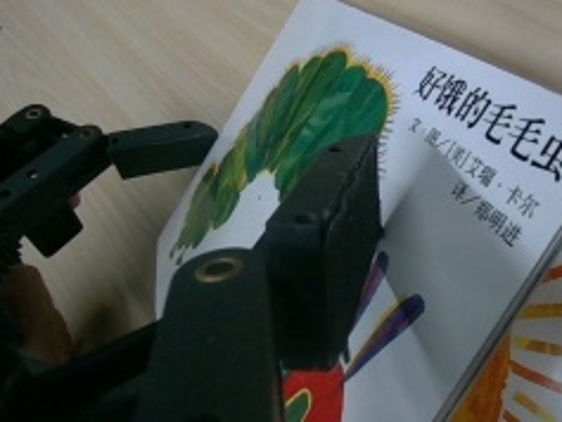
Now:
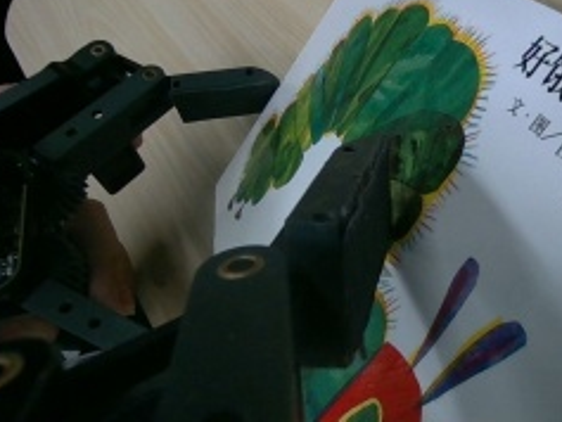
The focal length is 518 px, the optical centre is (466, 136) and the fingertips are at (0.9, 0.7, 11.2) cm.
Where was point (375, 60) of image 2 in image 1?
[302, 102]
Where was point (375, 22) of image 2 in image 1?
[302, 70]
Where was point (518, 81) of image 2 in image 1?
[416, 104]
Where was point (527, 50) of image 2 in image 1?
[423, 79]
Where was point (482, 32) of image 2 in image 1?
[389, 68]
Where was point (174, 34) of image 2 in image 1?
[117, 96]
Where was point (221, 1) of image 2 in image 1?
[164, 62]
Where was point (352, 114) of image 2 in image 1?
[283, 151]
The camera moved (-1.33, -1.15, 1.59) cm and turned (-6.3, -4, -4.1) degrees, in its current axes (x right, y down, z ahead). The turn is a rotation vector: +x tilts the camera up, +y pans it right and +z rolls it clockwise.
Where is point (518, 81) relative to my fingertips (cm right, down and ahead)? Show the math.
In image 1: (416, 104)
Lens distortion: small
With the camera's turn undone = (416, 104) rotated by (6.3, 4, 4.1) degrees = (456, 44)
Disparity in x = 456 − 518 = -62 px
Pixels from centre = 456 − 466 = -10 px
Depth = (focal length × move right − pixels from centre × move ahead) ÷ disparity = (518 × (-1.33) − (-10) × 1.59) ÷ (-62) = (-688.94 − (-15.9)) ÷ (-62) = -673.04 ÷ (-62) = 10.9 cm
Right of the camera = (x − centre x) × depth ÷ focal length = (518 − 466) × 10.9 ÷ 518 = 1.1 cm
Down from the camera = (y − centre y) × depth ÷ focal length = (81 − 136) × 10.9 ÷ 518 = -1.2 cm
Offset = (right, down, depth) − fingertips = (1.1, -1.2, 10.9) − (0.9, 0.7, 11.2) = (0.2, -1.9, -0.3) cm
Would the fingertips close on that exact spot? no
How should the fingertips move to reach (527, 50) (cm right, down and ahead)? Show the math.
In image 1: (423, 79)
Lens distortion: small
With the camera's turn undone = (423, 79) rotated by (6.3, 4, 4.1) degrees = (465, 19)
Disparity in x = 465 − 527 = -62 px
Pixels from centre = 465 − 466 = -1 px
Depth = (focal length × move right − pixels from centre × move ahead) ÷ disparity = (518 × (-1.33) − (-1) × 1.59) ÷ (-62) = (-688.94 − (-1.59)) ÷ (-62) = -687.35 ÷ (-62) = 11.1 cm
Right of the camera = (x − centre x) × depth ÷ focal length = (527 − 466) × 11.1 ÷ 518 = 1.3 cm
Down from the camera = (y − centre y) × depth ÷ focal length = (50 − 136) × 11.1 ÷ 518 = -1.8 cm
Offset = (right, down, depth) − fingertips = (1.3, -1.8, 11.1) − (0.9, 0.7, 11.2) = (0.4, -2.5, -0.1) cm
Would the fingertips close on that exact spot? no
